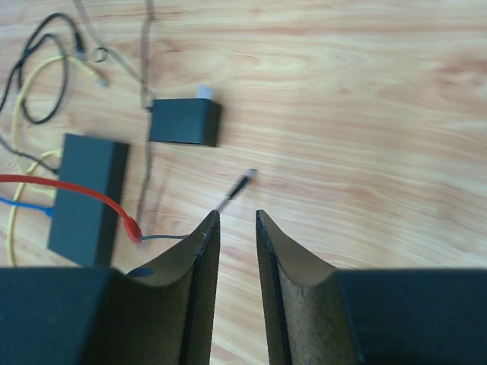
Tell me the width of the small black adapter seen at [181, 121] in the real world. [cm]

4 cm

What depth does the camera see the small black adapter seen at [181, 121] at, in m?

0.28 m

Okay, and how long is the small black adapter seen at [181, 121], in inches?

3 in

